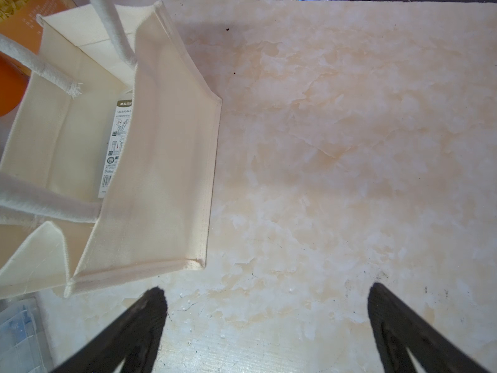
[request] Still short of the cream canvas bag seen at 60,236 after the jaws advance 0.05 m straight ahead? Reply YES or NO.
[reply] YES.
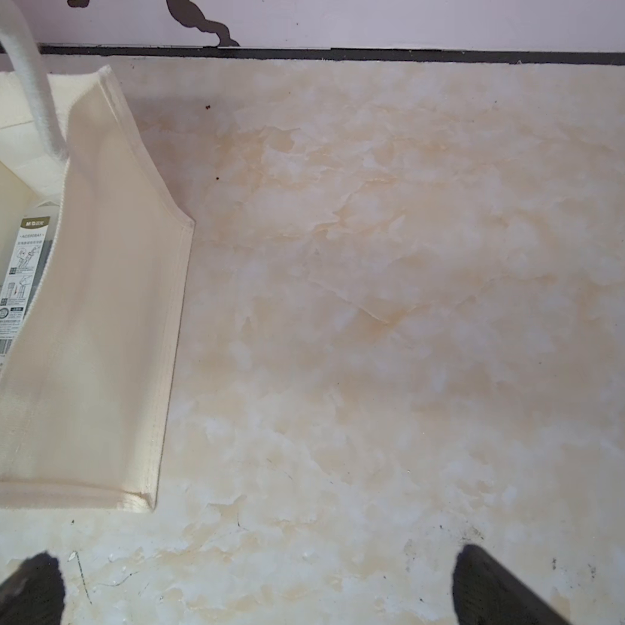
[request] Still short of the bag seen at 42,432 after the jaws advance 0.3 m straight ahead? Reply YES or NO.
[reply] NO.
